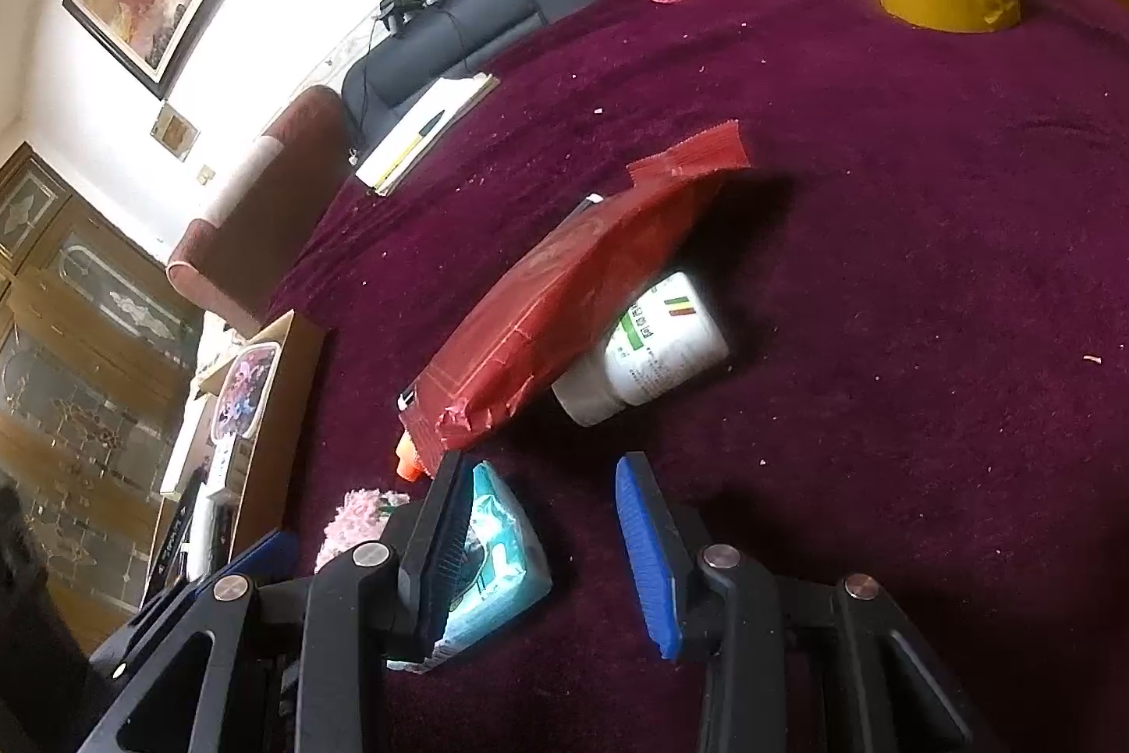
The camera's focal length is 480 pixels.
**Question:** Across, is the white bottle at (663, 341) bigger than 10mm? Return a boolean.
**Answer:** True

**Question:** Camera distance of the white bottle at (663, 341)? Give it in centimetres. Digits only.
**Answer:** 14.5

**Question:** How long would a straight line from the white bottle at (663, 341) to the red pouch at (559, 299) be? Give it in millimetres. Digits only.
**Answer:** 35

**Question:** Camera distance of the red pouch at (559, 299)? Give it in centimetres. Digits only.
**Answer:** 14.8

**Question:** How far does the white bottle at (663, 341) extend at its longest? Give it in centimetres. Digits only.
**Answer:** 5.6

